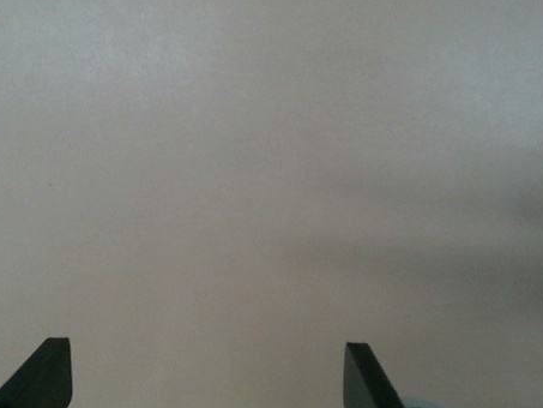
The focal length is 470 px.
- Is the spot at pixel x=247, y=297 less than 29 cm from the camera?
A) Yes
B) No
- B) No
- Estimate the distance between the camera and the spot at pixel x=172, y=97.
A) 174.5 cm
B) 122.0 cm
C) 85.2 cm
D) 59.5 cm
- D) 59.5 cm
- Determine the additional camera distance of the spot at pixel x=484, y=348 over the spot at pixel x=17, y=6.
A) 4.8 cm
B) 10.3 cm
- B) 10.3 cm
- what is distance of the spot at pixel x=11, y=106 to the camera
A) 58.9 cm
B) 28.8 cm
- A) 58.9 cm
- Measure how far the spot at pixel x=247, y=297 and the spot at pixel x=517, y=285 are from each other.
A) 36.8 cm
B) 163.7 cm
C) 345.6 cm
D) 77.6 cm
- A) 36.8 cm
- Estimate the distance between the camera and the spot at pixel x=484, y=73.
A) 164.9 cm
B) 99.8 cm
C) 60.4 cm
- C) 60.4 cm
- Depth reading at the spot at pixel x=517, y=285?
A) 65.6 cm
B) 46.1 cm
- A) 65.6 cm
